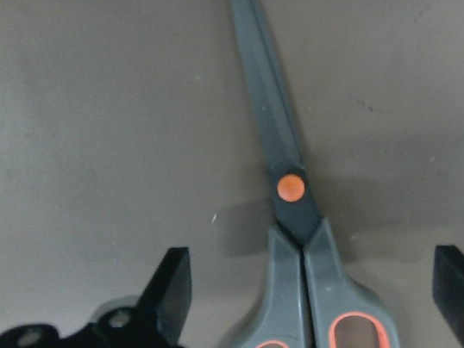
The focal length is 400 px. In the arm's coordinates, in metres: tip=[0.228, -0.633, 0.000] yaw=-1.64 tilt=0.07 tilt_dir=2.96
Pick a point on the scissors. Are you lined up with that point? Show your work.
Scissors: at (311, 294)
Where the gripper would land: (309, 285)
Gap right in the image ≈ 0.000 m
Gap up in the image ≈ 0.001 m
Image right, in the arm's axes = (cos(yaw), sin(yaw)) = (cos(-1.64), sin(-1.64)) = (-0.069, -0.998)
Image up, in the arm's axes = (-sin(yaw), cos(yaw)) = (0.998, -0.069)
Move = gap right × image right + gap up × image up = 0.000 × (-0.069, -0.998) + 0.001 × (0.998, -0.069) = (0.001, 0.000) m
New position = tip + move = (0.228, -0.633) + (0.001, 0.000) = (0.229, -0.633) m
Length of the move = √(0.001² + 0.000²) = 0.001 m
Lined up (within 0.02 m)? 0.001 < 0.02, so yes
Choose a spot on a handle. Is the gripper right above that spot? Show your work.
Handle: at (338, 298)
Where the gripper would land: (309, 285)
Gap right in the image ≈ 0.010 m
Gap up in the image ≈ 0.000 m
Image right, in the arm's axes = (cos(yaw), sin(yaw)) = (cos(-1.64), sin(-1.64)) = (-0.069, -0.998)
Image up, in the arm's axes = (-sin(yaw), cos(yaw)) = (0.998, -0.069)
Move = gap right × image right + gap up × image up = 0.010 × (-0.069, -0.998) + 0.000 × (0.998, -0.069) = (-0.001, -0.010) m
New position = tip + move = (0.228, -0.633) + (-0.001, -0.010) = (0.227, -0.643) m
Length of the move = √((-0.001)² + (-0.010)²) = 0.010 m
Lined up (within 0.02 m)? 0.010 < 0.02, so yes
